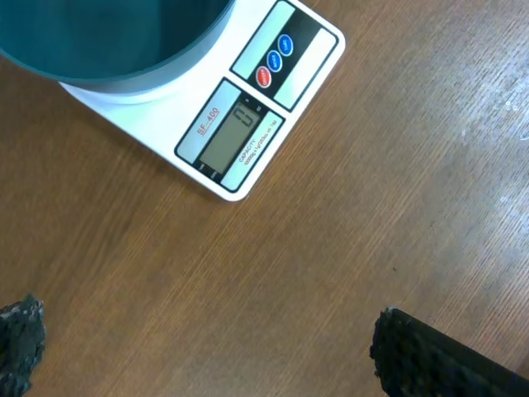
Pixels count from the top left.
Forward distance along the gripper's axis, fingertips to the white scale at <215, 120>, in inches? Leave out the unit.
7.6
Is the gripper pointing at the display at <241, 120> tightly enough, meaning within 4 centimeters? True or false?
True
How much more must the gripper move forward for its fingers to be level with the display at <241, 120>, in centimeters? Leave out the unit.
19.2
